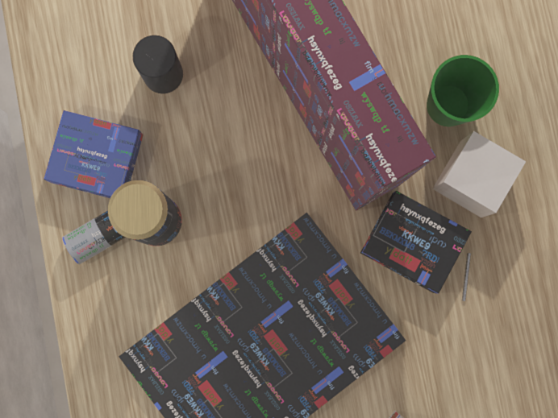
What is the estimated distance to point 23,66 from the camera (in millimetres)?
901

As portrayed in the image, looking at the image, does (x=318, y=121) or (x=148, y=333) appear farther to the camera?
(x=148, y=333)

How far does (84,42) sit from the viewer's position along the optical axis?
0.904 meters

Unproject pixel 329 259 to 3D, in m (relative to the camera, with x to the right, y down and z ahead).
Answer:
(0.052, 0.052, 0.874)

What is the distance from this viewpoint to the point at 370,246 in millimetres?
857

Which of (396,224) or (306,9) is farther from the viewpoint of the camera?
(396,224)

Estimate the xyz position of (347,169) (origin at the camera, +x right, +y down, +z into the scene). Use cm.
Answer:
(6.3, -3.7, 79.7)

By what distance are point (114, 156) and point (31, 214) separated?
1.036 meters

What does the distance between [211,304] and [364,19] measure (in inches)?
13.43

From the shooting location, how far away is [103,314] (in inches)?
34.57

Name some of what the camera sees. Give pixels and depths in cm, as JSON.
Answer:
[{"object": "cup", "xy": [462, 91], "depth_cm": 89.9}, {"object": "block", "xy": [479, 175], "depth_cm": 83.6}, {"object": "cylinder", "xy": [158, 64], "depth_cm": 83.0}]

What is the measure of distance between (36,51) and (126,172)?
170 millimetres

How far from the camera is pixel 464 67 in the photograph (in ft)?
2.784

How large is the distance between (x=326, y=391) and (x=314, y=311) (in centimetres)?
8.2

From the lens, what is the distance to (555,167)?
897 mm

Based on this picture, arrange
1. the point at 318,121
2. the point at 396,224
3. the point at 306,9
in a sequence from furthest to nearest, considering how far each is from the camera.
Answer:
the point at 396,224 → the point at 318,121 → the point at 306,9

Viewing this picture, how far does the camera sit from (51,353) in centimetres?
180.3

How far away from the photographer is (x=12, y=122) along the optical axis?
184.7cm
